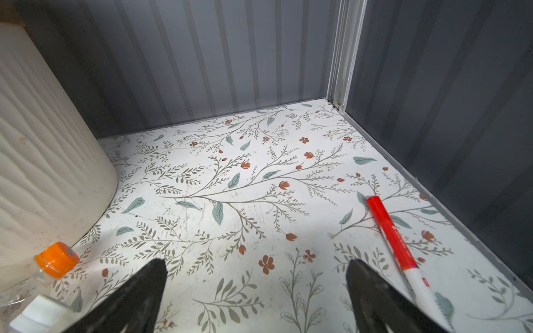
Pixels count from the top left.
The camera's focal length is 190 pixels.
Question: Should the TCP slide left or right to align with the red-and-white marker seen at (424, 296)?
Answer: Right

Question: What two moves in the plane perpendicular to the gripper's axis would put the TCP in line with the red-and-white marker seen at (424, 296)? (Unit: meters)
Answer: Right by 0.139 meters, down by 0.073 meters

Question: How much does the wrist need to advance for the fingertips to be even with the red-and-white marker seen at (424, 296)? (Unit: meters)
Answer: 0.027 meters

